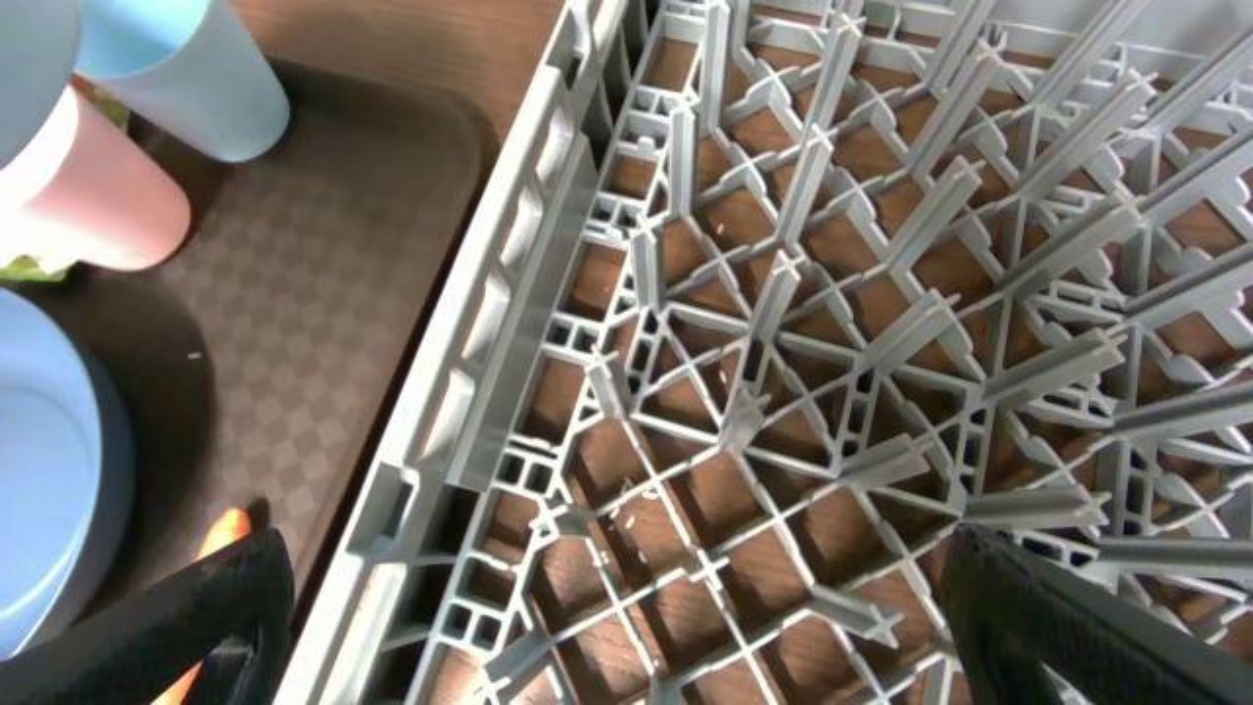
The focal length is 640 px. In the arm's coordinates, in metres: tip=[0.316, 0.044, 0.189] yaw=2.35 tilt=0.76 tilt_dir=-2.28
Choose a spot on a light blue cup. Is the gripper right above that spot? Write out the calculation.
Light blue cup: at (171, 57)
Going straight down, the gripper lands at: (655, 571)
Offset right in the picture ≈ -0.208 m
Offset up in the picture ≈ 0.212 m
Picture right, in the arm's axes = (cos(yaw), sin(yaw)) = (cos(2.35), sin(2.35)) = (-0.703, 0.711)
Picture up, in the arm's axes = (-sin(yaw), cos(yaw)) = (-0.711, -0.703)
Move = offset right × picture right + offset up × picture up = -0.208 × (-0.703, 0.711) + 0.212 × (-0.711, -0.703) = (-0.005, -0.297) m
Target = tip + move = (0.316, 0.044) + (-0.005, -0.297) = (0.311, -0.253) m
Length of the move = √((-0.005)² + (-0.297)²) = 0.297 m
Lined up (within 0.02 m)? 0.297 ≥ 0.02, so no
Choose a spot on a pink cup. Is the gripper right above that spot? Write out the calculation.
Pink cup: at (92, 204)
Going straight down, the gripper lands at: (655, 571)
Offset right in the picture ≈ -0.250 m
Offset up in the picture ≈ 0.154 m
Picture right, in the arm's axes = (cos(yaw), sin(yaw)) = (cos(2.35), sin(2.35)) = (-0.703, 0.711)
Picture up, in the arm's axes = (-sin(yaw), cos(yaw)) = (-0.711, -0.703)
Move = offset right × picture right + offset up × picture up = -0.250 × (-0.703, 0.711) + 0.154 × (-0.711, -0.703) = (0.066, -0.286) m
Target = tip + move = (0.316, 0.044) + (0.066, -0.286) = (0.382, -0.242) m
Length of the move = √(0.066² + (-0.286)²) = 0.294 m
Lined up (within 0.02 m)? 0.294 ≥ 0.02, so no
